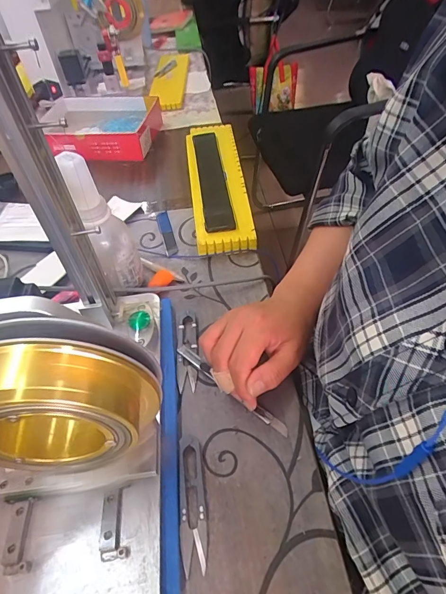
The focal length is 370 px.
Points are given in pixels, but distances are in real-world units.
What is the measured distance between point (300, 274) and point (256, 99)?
1257 millimetres

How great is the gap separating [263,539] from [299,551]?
2.9 centimetres

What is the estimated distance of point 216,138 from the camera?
657mm

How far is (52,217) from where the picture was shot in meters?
0.320

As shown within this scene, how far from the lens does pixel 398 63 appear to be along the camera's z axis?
96.6 cm

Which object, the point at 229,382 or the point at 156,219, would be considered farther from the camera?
the point at 156,219

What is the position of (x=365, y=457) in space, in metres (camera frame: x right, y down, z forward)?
(0.103, 0.116, 0.270)

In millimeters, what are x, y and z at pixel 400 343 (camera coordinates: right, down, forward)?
(107, 28, 225)

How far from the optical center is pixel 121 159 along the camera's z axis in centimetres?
67.8

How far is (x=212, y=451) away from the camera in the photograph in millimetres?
344

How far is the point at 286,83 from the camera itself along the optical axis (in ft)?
4.707

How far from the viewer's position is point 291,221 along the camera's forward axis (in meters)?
1.487

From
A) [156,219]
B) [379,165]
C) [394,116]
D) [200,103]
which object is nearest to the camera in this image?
[394,116]

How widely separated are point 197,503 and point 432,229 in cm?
27.3

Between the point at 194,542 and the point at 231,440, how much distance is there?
3.38 inches

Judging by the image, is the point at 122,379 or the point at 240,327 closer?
the point at 122,379

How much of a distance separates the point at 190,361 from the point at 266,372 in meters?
0.101

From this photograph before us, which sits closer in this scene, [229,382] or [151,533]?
[151,533]

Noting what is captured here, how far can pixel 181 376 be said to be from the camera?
39.7cm

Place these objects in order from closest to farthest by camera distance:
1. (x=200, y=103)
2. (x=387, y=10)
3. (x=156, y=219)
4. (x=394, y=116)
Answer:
(x=394, y=116), (x=156, y=219), (x=200, y=103), (x=387, y=10)

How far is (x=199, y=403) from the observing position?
14.90 inches

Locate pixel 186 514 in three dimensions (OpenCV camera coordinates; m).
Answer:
(-0.030, 0.180, 0.309)

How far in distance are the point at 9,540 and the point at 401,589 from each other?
0.953 ft
